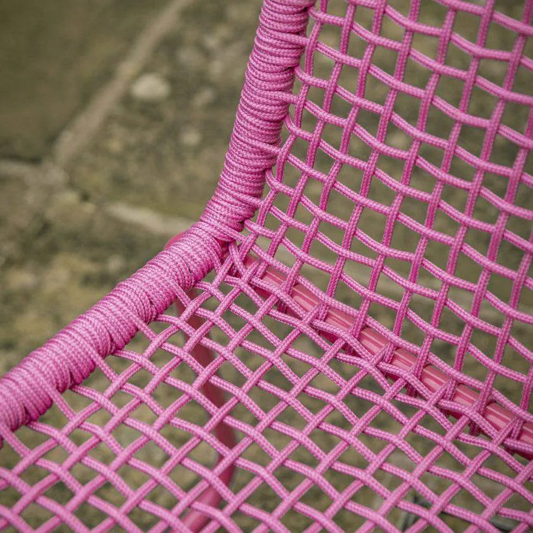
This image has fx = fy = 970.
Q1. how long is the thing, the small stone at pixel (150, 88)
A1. approx. 43 millimeters

